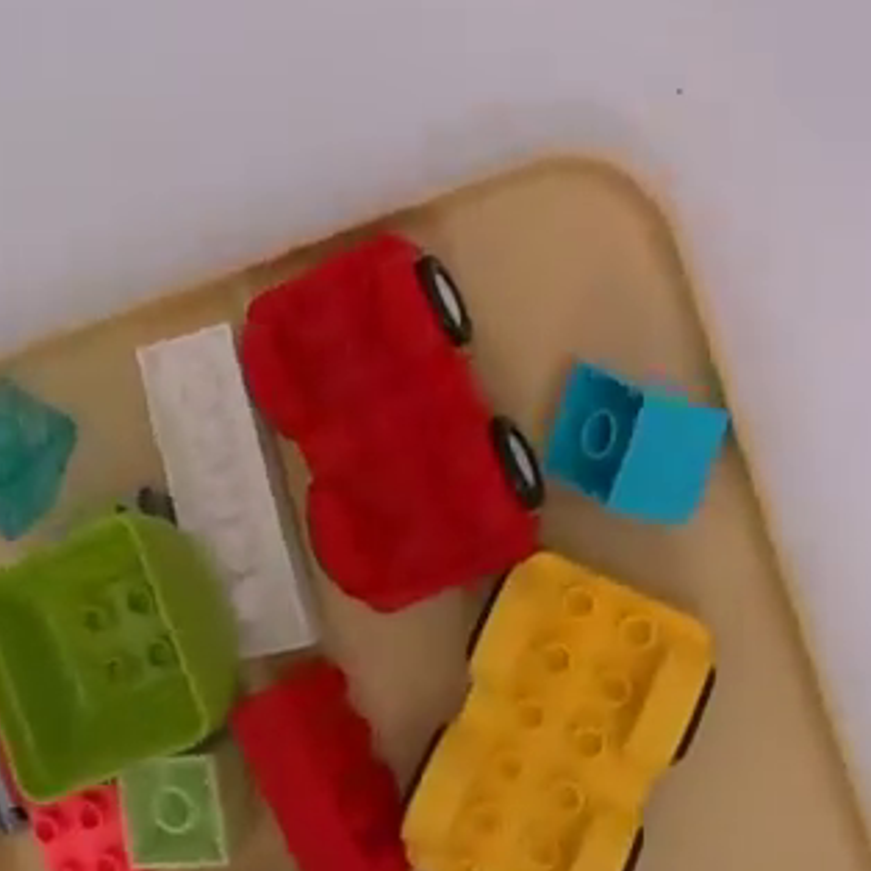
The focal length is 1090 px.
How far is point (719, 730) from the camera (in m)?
0.294
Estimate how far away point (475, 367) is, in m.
0.312
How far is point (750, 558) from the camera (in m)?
0.292
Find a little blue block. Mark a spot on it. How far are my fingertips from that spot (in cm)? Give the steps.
Where the fingertips would meet: pixel (451, 722), depth ~ 9.5 cm
Little blue block: pixel (633, 445), depth ~ 27.1 cm
Ahead = object depth - fingertip depth = 27.1 - 9.5 = 17.6 cm
Right of the fingertips ~ 4.6 cm
Down from the fingertips ~ -0.6 cm
Distance = sqrt(ahead**2 + right**2 + down**2) = sqrt(17.6**2 + 4.6**2 + (-0.6)**2) = 18.2 cm
